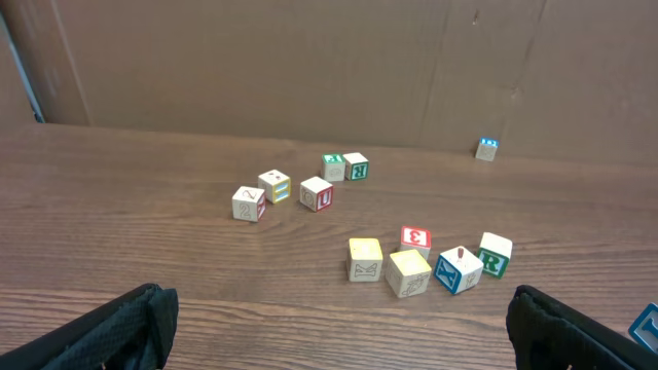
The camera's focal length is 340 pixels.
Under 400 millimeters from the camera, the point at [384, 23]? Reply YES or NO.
NO

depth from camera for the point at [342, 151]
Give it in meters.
roughly 0.600 meters

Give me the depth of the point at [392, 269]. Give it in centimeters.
roughly 31.8 centimeters

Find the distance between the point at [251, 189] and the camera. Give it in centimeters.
roughly 40.5 centimeters

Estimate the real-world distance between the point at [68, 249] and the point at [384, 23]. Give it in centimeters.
roughly 52.0 centimeters

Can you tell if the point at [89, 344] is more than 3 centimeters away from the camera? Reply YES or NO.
YES

